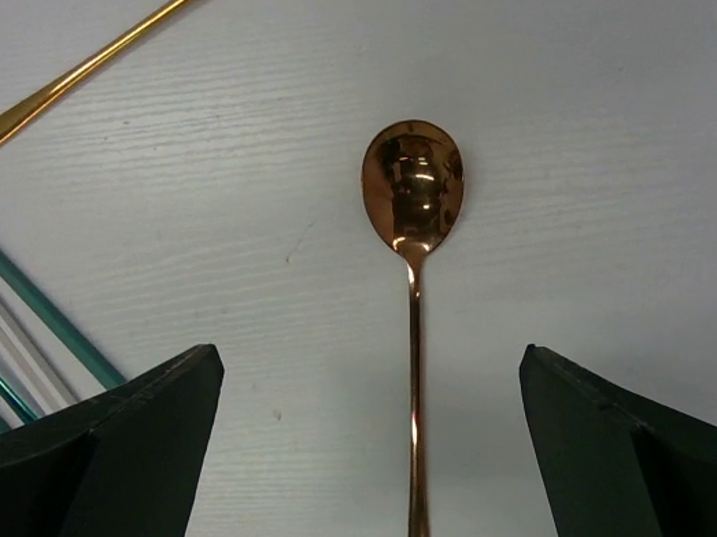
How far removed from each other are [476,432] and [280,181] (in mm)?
133

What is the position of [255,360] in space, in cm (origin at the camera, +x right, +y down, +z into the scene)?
(-4.4, 4.0, 23.3)

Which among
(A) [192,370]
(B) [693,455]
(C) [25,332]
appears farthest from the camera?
(C) [25,332]

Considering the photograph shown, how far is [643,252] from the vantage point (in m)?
0.21

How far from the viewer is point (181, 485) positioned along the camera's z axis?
0.393 feet

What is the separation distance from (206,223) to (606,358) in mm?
175

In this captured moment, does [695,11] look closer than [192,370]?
No

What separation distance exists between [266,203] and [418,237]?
0.216 feet

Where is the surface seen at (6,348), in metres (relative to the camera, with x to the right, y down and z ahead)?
(-0.161, 0.037, 0.245)

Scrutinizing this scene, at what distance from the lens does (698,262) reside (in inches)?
8.24

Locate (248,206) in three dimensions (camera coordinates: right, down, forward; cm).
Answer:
(-4.6, -2.6, 22.8)

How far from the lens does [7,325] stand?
0.801 feet

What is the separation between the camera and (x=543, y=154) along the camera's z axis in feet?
0.70

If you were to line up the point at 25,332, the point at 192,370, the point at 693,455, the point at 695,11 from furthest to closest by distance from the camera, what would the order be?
1. the point at 25,332
2. the point at 695,11
3. the point at 192,370
4. the point at 693,455

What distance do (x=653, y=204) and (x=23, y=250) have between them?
26.7 cm

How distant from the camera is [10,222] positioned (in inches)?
9.48

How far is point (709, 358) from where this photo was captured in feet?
0.69

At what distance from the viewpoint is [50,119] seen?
23.5 cm

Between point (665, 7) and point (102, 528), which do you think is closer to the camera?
point (102, 528)

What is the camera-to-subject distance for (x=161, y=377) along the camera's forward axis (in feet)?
0.38

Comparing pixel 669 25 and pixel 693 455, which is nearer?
pixel 693 455

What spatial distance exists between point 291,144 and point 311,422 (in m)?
0.12

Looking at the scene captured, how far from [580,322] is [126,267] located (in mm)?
193
